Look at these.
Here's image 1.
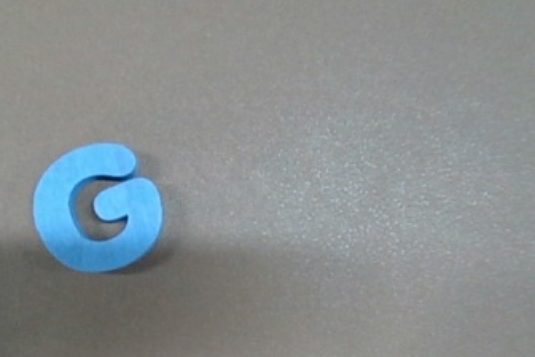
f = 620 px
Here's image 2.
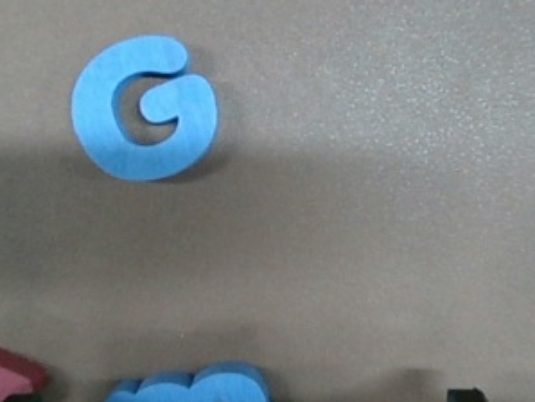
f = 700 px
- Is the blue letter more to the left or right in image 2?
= left
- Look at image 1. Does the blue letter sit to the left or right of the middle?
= left
